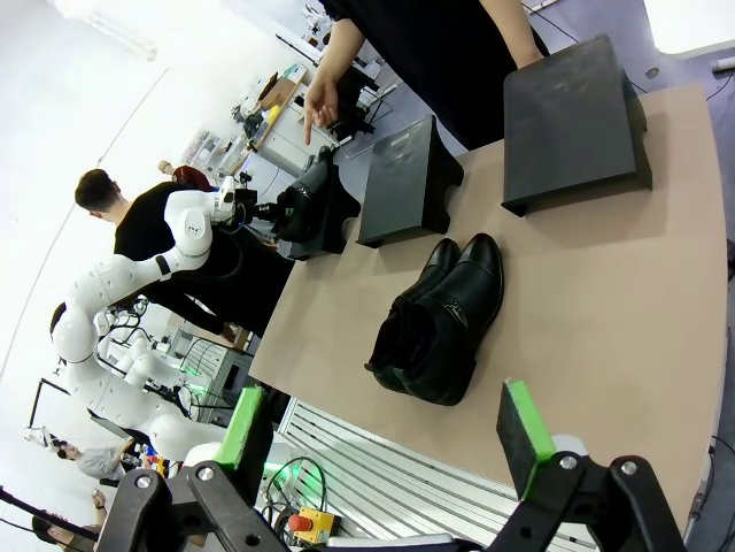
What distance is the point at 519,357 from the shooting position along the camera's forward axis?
1.695 feet

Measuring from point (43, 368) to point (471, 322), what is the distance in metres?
5.238

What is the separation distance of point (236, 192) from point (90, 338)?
513mm

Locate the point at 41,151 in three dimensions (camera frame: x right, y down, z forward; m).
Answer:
(-3.981, -1.621, 3.765)

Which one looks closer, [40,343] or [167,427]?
[167,427]

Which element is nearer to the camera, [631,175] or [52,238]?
[631,175]

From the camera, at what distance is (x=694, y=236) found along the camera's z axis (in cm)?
37.6

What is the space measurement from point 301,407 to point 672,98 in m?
1.160

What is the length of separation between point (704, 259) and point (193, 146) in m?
5.079

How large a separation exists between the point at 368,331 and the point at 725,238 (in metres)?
0.650

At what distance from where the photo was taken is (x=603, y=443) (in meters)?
0.372

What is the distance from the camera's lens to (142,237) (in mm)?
1375

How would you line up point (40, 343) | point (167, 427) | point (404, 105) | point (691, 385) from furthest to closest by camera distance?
point (40, 343), point (404, 105), point (167, 427), point (691, 385)

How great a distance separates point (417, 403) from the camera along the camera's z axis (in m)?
0.627

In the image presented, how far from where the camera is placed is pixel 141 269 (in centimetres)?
91.2

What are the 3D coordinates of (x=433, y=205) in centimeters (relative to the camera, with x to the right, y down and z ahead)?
(12.1, -14.8, 76.3)

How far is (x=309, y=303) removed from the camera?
111.6cm

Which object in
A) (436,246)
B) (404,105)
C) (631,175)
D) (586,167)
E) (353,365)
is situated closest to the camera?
(631,175)

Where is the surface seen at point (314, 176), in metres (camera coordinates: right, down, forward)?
(-0.149, -0.294, 1.105)

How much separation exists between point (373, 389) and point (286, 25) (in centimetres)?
446.5

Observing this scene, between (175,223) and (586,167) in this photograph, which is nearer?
(586,167)

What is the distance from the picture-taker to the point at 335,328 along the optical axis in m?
0.939

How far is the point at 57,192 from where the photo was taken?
3991 mm
